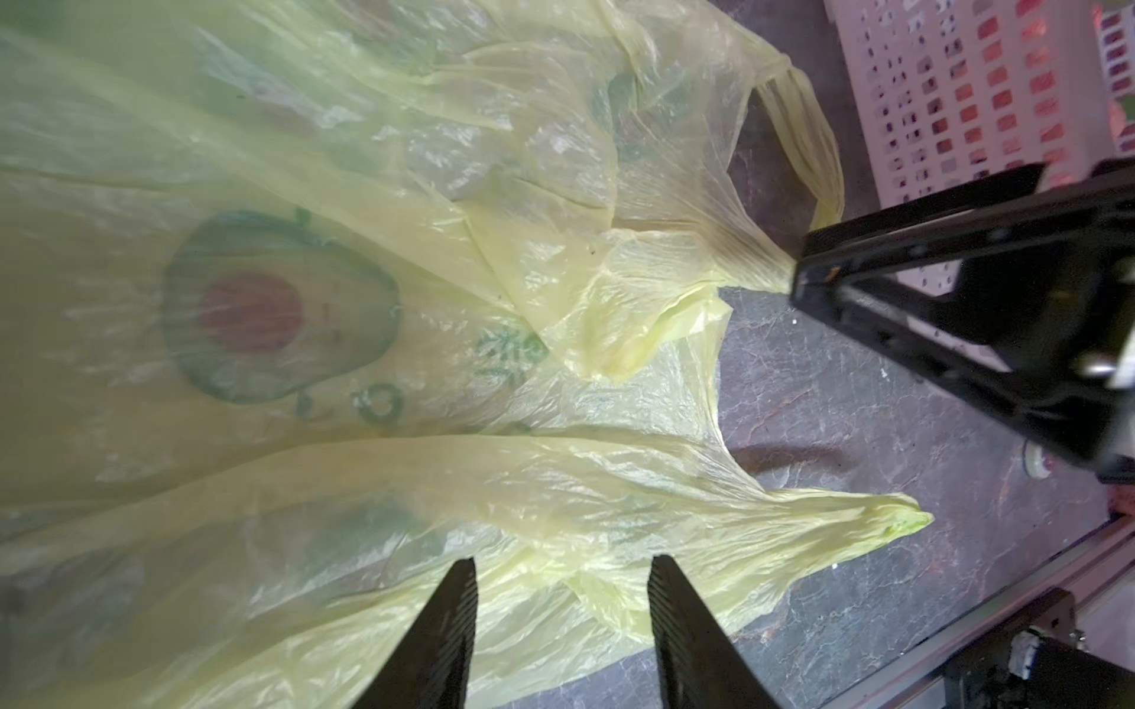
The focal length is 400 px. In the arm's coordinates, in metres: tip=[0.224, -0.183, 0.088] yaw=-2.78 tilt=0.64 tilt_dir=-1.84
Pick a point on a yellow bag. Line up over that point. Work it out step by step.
Yellow bag: pixel (380, 234)
Spot straight below the gripper: (501, 503)
Offset right in the picture ≈ -0.041 m
Offset up in the picture ≈ 0.090 m
Picture right, in the arm's axes = (cos(yaw), sin(yaw)) = (cos(-2.78), sin(-2.78)) = (-0.935, -0.354)
Picture up, in the arm's axes = (-sin(yaw), cos(yaw)) = (0.354, -0.935)
Move = offset right * picture right + offset up * picture up = -0.041 * (-0.935, -0.354) + 0.090 * (0.354, -0.935) = (0.070, -0.070) m
New position = tip + move = (0.224, -0.183) + (0.070, -0.070) = (0.294, -0.253) m
Length of the move = sqrt(0.070^2 + (-0.070)^2) = 0.099 m
Lined up before moving (within 0.02 m)? 0.099 >= 0.02, so no
